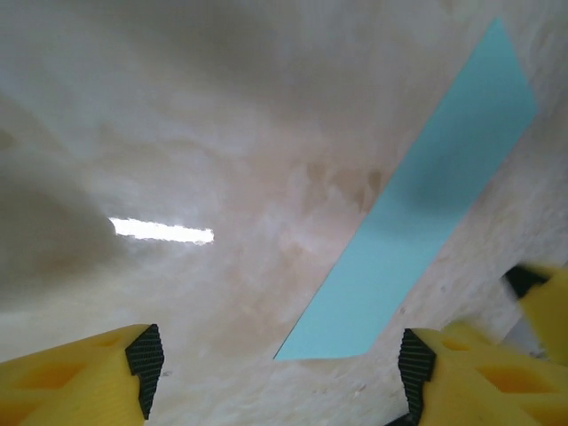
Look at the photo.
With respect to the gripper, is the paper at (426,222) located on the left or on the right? right
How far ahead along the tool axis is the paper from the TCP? roughly 114mm
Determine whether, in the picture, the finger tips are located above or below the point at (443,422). above
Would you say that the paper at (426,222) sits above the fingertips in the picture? yes
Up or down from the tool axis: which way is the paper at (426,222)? down
